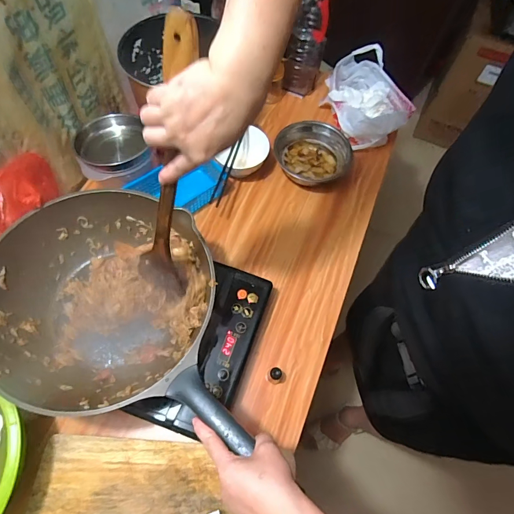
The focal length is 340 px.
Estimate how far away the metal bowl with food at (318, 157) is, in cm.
77.2
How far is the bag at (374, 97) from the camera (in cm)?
82.9
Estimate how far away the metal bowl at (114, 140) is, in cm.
68.3
